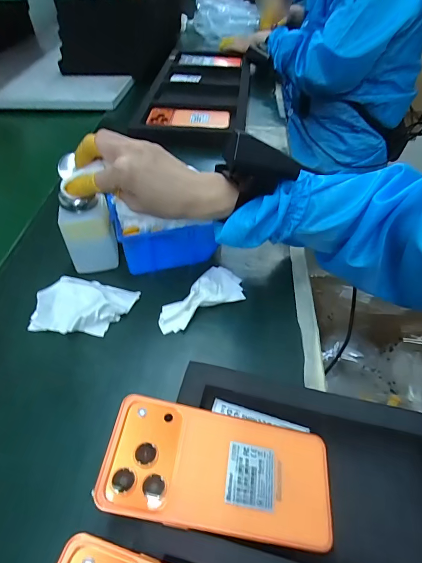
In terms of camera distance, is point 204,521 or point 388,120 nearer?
point 204,521

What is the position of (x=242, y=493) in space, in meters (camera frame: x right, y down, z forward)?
(0.022, 0.148, 0.239)

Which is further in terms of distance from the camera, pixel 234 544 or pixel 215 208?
pixel 215 208

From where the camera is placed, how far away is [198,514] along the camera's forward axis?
8.88 inches

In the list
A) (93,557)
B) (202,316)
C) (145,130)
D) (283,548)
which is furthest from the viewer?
(145,130)

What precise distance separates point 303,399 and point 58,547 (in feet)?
0.70

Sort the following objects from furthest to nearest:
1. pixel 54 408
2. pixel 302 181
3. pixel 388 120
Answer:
pixel 388 120
pixel 302 181
pixel 54 408

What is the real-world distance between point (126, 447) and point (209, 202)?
0.726ft

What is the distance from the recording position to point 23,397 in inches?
12.46

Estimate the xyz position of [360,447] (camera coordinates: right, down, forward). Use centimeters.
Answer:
(11.8, 13.0, 26.8)

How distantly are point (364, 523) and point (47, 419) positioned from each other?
0.869 ft

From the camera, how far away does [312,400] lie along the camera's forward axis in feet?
0.94

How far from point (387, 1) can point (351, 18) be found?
0.233ft

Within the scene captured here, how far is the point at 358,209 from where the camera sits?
336 mm

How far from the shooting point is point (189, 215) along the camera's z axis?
34.0cm

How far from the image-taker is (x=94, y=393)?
319mm

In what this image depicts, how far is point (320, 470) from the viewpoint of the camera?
0.26 meters

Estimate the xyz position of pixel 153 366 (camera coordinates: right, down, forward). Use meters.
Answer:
(-0.056, 0.084, 0.335)

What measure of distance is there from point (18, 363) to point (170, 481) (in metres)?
0.20

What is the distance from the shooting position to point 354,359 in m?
0.80

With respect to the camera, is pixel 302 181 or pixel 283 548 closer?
pixel 283 548

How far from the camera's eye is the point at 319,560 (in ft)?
0.73

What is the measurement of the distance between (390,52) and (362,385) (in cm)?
71.9
